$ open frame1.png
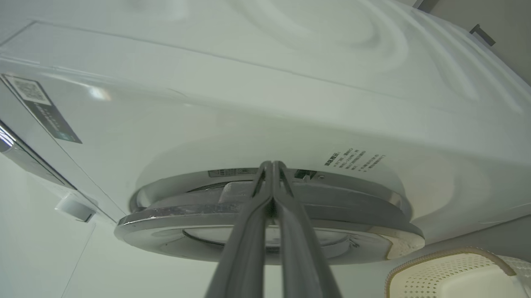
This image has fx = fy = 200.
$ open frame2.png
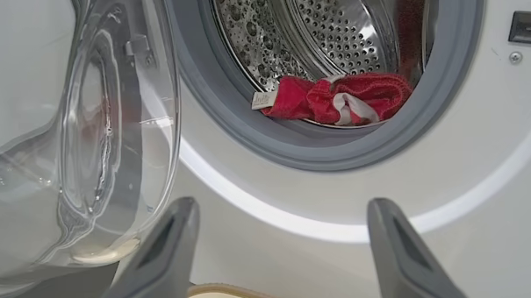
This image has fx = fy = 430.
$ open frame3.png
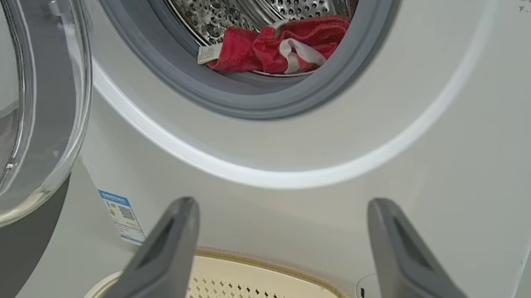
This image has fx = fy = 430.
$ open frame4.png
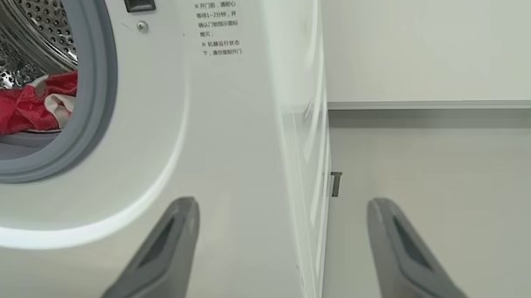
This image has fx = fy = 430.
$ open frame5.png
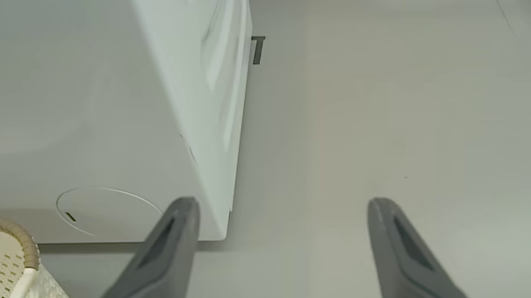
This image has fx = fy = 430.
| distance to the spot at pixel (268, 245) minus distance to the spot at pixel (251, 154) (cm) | -9.2 |
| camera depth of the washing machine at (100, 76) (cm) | 28.9 |
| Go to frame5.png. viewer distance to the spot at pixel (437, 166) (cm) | 55.3 |
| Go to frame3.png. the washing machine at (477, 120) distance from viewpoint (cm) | 32.0 |
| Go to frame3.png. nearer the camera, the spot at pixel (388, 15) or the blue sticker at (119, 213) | spot at pixel (388, 15) |
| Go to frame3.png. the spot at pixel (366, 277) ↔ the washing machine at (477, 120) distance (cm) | 23.0 |
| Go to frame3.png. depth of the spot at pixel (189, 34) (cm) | 50.9 |
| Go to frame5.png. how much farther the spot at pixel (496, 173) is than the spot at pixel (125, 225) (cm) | 10.3 |
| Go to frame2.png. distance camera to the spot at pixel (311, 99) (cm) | 49.3 |
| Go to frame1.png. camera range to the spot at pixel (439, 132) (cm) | 14.8 |
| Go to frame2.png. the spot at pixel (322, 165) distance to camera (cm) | 43.3 |
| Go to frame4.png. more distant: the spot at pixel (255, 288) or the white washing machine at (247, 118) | spot at pixel (255, 288) |
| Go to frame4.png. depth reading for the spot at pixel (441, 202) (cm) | 75.7 |
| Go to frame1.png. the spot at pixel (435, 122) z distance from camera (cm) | 15.3 |
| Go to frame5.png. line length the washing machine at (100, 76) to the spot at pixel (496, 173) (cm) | 47.8 |
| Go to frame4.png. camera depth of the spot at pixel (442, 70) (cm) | 86.6 |
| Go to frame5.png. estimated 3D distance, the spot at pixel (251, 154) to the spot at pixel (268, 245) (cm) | 14.0 |
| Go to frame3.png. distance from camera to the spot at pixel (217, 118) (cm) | 47.1 |
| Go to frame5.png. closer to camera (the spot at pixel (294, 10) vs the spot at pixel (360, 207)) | spot at pixel (360, 207) |
